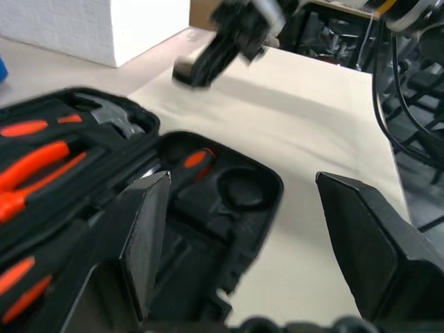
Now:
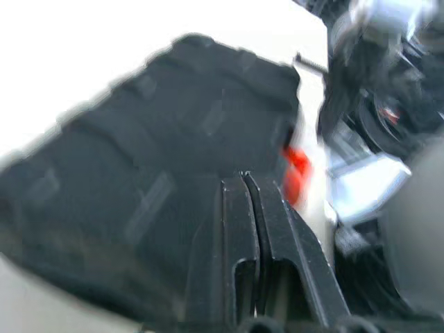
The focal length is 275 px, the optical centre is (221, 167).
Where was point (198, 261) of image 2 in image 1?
on the gripper
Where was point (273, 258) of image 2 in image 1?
on the gripper
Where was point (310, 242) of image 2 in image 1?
on the gripper
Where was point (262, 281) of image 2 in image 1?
on the gripper
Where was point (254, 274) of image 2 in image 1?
on the gripper
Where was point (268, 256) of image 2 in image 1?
on the gripper
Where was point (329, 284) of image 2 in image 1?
on the gripper
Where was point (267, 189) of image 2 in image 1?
on the gripper
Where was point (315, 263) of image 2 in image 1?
on the gripper
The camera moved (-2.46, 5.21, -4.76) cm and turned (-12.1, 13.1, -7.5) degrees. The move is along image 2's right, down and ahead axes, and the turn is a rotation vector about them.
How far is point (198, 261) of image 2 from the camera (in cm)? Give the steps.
Same point in image 1: it moves with the camera, so can't triangulate
Depth by eye ≈ 5.8 cm
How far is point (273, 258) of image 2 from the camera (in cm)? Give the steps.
Same point in image 1: it moves with the camera, so can't triangulate
Depth by eye ≈ 5.8 cm
